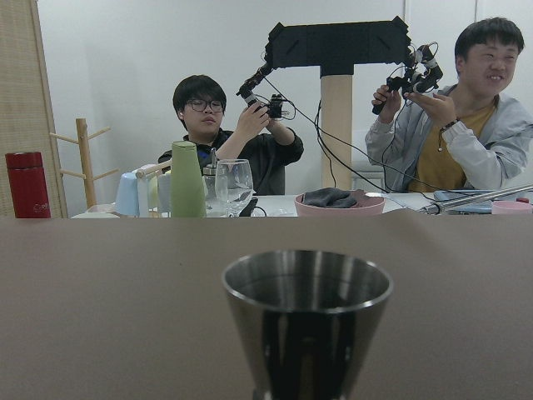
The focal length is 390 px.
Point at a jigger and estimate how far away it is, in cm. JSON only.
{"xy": [328, 318], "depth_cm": 14.4}
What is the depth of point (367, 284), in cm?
19.0
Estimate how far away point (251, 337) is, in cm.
16.2
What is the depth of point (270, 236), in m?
0.585
